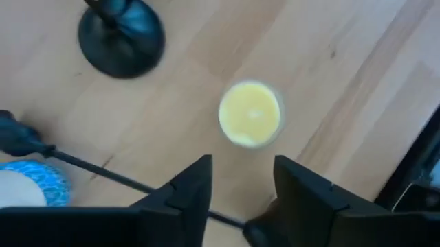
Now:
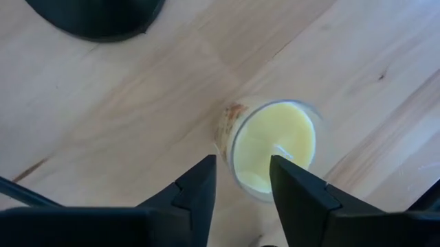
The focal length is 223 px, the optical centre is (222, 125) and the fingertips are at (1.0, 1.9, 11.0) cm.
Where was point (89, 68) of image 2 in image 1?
[129, 95]
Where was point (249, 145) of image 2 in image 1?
[231, 117]
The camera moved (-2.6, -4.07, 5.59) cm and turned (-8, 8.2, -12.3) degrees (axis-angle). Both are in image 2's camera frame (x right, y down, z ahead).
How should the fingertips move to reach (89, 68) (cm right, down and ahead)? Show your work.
Same point in image 1: (129, 95)
Lens distortion: small
Without the rotation = (129, 95) rotated by (8, -8.2, 12.3) degrees = (98, 34)
Shift in y = 34 − 68 = -34 px
Pixels from centre = 34 − 125 = -91 px
Depth = (focal length × move down − pixels from centre × move ahead) / shift = (223 × (-4.07) − (-91) × 5.59) / (-34) = (-907.61 − (-508.69)) / (-34) = -398.92 / (-34) = 11.7 cm
Right of the camera = (x − centre x) × depth / focal length = (89 − 222) × 11.7 / 223 = -7.0 cm
Down from the camera = (y − centre y) × depth / focal length = (68 − 125) × 11.7 / 223 = -3.0 cm
Offset = (right, down, depth) − fingertips = (-7.0, -3.0, 11.7) − (1.0, 1.9, 11.0) = (-8.0, -4.9, 0.7) cm
Would the fingertips close on that exact spot? no
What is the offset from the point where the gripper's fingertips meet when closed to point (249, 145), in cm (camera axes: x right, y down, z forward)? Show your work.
Same point in image 1: (231, 117)
Lens distortion: small
Without the rotation = (231, 117) rotated by (8, -8.2, 12.3) degrees = (204, 84)
Shift in y = 84 − 145 = -61 px
Pixels from centre = 84 − 125 = -41 px
Depth = (focal length × move down − pixels from centre × move ahead) / shift = (223 × (-4.07) − (-41) × 5.59) / (-61) = (-907.61 − (-229.19)) / (-61) = -678.42 / (-61) = 11.1 cm
Right of the camera = (x − centre x) × depth / focal length = (249 − 222) × 11.1 / 223 = 1.3 cm
Down from the camera = (y − centre y) × depth / focal length = (145 − 125) × 11.1 / 223 = 1.0 cm
Offset = (right, down, depth) − fingertips = (1.3, 1.0, 11.1) − (1.0, 1.9, 11.0) = (0.3, -0.9, 0.1) cm
Would the fingertips close on that exact spot? yes
